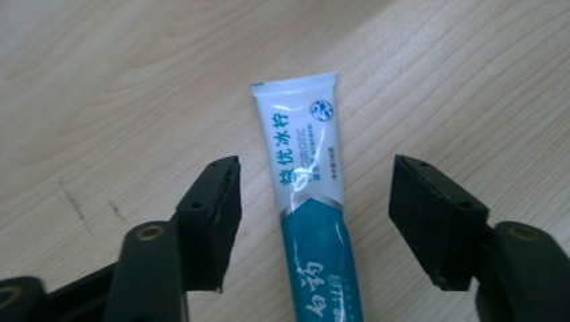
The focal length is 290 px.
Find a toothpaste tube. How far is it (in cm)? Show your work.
Pixel: (296, 101)
Opposite edges: (277, 204), (343, 197)
Size in pixels = sqrt((343 - 277)**2 + (204 - 197)**2) = 66 px
Actual size ~ 3.4 cm
Depth = focal length * actual size / size in pixels = 290 * 3.4 / 66 = 14.9 cm
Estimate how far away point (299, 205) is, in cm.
14.4
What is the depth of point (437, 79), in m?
0.161
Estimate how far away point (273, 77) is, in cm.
17.2
